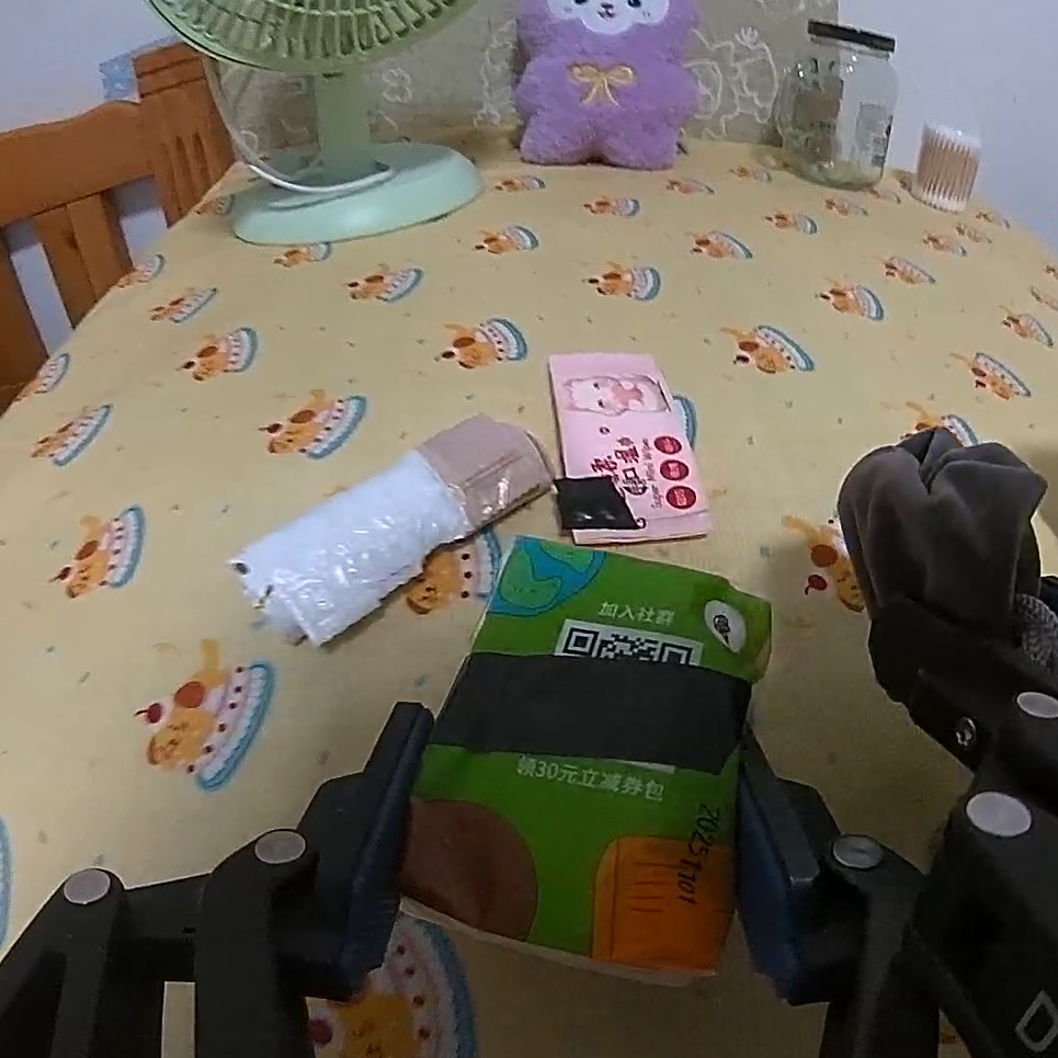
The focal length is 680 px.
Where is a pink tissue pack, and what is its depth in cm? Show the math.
Pixel: (625, 459)
Opposite edges: (559, 455), (687, 438)
Size in the image = √((687 − 559)² + (455 − 438)²) = 129 px
Physical size ≈ 4.1 cm
Depth = focal length × physical size / size in the image = 680 × 4.1 / 129 = 21.6 cm
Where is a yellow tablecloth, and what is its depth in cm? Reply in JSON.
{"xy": [664, 305], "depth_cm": 29.4}
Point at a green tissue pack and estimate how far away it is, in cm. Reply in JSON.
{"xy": [599, 744], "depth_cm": 9.8}
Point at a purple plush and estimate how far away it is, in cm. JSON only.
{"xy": [605, 53], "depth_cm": 39.6}
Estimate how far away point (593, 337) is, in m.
0.27
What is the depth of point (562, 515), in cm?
18.9
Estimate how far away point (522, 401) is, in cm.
23.8
